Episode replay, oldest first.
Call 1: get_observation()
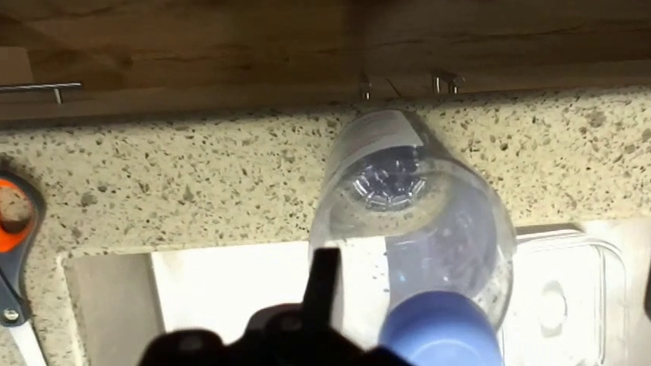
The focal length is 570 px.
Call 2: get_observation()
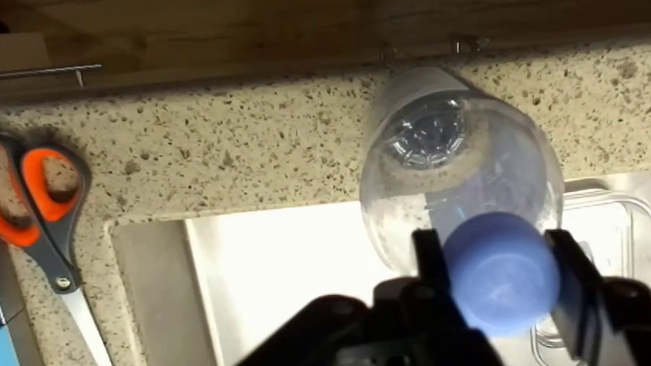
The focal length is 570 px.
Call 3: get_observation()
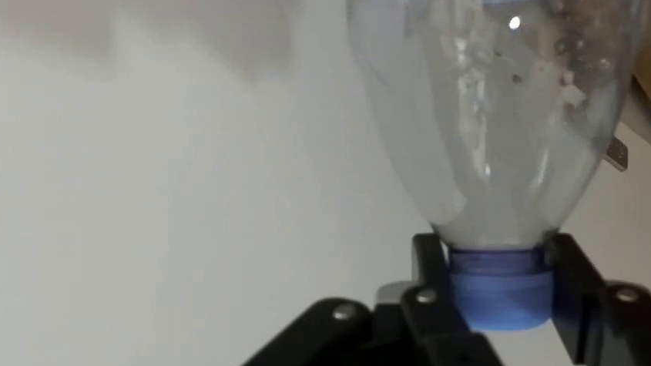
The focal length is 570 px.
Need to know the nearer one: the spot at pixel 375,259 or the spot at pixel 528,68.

The spot at pixel 528,68 is nearer.

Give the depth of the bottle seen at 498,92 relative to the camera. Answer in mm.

Its depth is about 136mm.

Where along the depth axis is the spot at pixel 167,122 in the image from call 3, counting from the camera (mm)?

The depth is 217mm.

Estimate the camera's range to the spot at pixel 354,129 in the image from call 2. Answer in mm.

Depth: 388mm.

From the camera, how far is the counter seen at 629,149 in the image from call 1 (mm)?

About 372mm.

